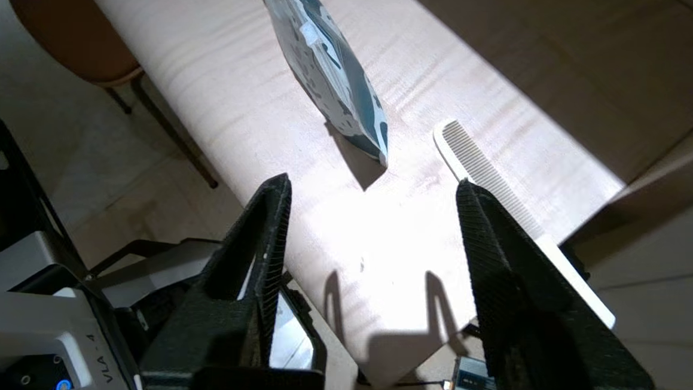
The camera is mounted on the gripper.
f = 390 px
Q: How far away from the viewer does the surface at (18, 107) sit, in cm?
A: I'd estimate 134.8 centimeters.
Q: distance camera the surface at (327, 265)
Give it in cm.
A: The depth is 25.9 centimeters.
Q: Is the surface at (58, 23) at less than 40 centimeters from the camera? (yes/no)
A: no
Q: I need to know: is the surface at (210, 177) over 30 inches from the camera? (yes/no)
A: yes
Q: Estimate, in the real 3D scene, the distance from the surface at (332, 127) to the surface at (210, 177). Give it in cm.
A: I'd say 95.6 centimeters.
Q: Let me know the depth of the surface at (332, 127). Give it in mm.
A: About 288 millimeters from the camera.
